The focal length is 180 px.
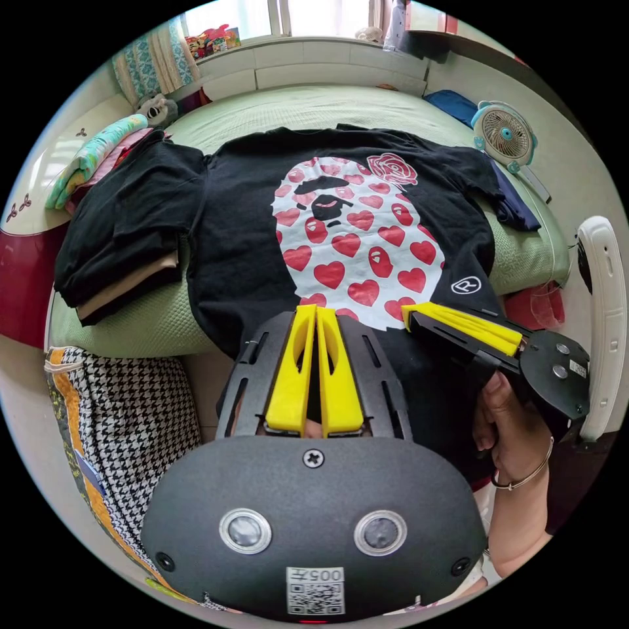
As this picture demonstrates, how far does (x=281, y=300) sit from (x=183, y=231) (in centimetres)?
25.9

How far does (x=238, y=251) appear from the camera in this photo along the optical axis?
0.32 metres

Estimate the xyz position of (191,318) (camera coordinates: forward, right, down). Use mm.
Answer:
(322, -257, -1)

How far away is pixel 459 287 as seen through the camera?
0.27 meters

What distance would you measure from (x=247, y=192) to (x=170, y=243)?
20.7 centimetres

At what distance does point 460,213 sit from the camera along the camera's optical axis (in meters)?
0.33

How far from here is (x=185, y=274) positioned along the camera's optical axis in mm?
318

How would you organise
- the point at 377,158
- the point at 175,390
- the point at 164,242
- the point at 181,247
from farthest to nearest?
1. the point at 175,390
2. the point at 377,158
3. the point at 181,247
4. the point at 164,242

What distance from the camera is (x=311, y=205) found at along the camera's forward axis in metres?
0.34

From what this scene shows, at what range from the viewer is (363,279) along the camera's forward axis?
312 millimetres

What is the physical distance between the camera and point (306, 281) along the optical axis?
316 millimetres

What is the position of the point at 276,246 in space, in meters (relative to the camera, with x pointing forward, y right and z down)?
(0.324, -0.078, -0.136)

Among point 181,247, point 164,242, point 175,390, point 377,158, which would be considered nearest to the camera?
point 164,242

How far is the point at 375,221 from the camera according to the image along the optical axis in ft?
1.07

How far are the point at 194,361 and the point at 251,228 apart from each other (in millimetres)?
844

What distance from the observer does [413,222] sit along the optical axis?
323 millimetres

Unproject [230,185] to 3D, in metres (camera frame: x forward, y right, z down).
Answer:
(0.355, -0.216, -0.327)

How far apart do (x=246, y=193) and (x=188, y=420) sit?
981 mm

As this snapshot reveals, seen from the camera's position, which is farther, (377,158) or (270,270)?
(377,158)

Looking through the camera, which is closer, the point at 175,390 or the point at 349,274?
the point at 349,274

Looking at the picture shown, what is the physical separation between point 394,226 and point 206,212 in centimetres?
40.6

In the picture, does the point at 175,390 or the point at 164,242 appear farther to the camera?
the point at 175,390

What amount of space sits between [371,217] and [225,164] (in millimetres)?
440
